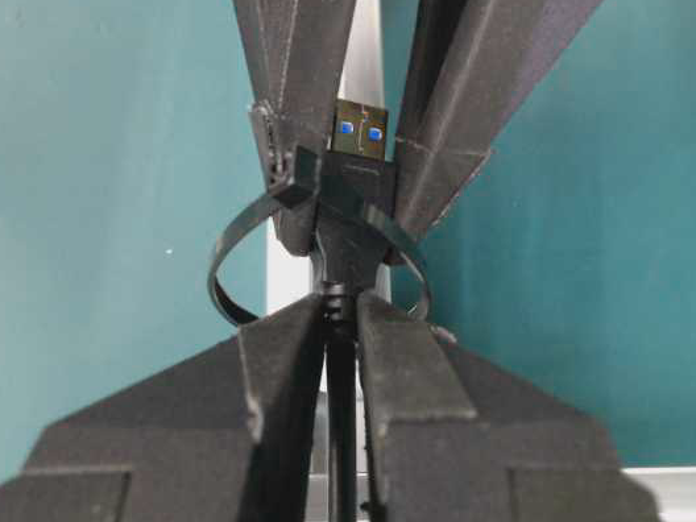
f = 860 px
Compared with point (218,492), point (121,273) is farther from the lens by 0.16 m.
Going straight from point (121,273) to point (367,219) covers 0.10 m.
The range from the camera to point (215,504) is 0.07 m.
